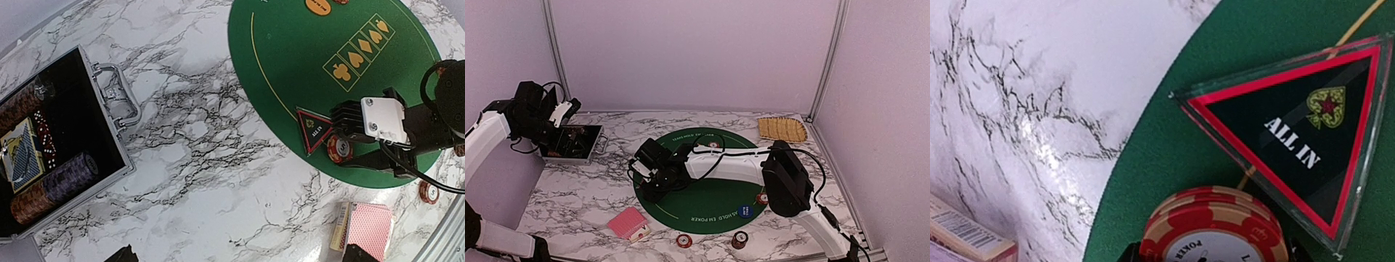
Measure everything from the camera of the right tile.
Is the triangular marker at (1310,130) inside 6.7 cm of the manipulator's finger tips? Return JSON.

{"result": true}

